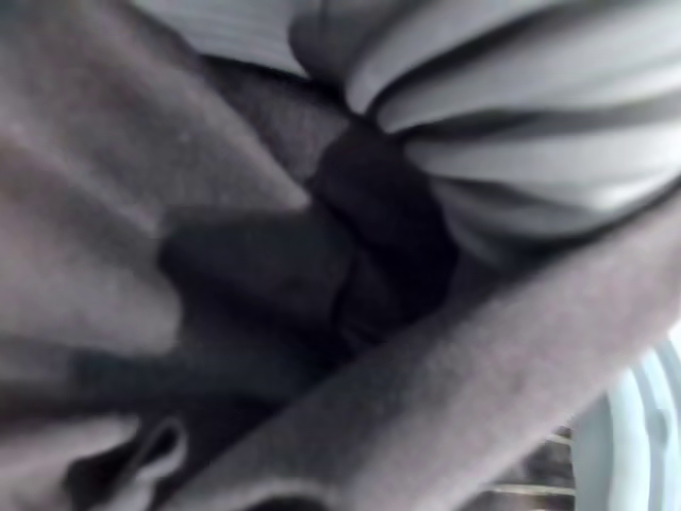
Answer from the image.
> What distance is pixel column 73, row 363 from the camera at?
I'd estimate 7.1 centimetres.
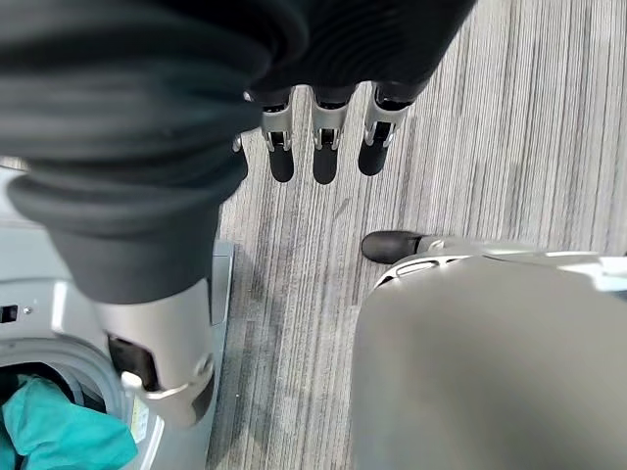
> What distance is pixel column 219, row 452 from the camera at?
I'd estimate 68.9 centimetres.
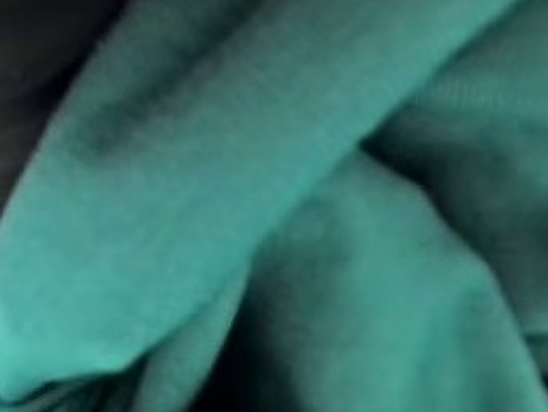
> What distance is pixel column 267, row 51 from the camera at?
I'd estimate 6.9 centimetres.
